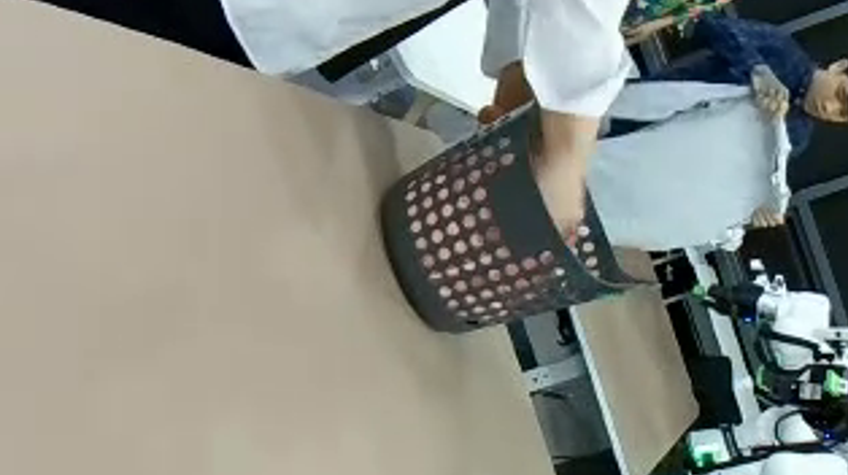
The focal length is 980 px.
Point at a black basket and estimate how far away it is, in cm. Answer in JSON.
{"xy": [476, 252], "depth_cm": 101.1}
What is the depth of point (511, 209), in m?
0.98
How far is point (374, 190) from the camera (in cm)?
106.8
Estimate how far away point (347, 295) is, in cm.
93.6
